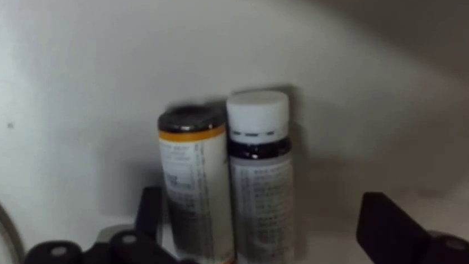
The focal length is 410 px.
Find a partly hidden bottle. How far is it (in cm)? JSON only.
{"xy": [259, 109], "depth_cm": 13.8}
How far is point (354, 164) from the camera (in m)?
0.172
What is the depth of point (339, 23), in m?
0.149
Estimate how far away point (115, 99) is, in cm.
14.9
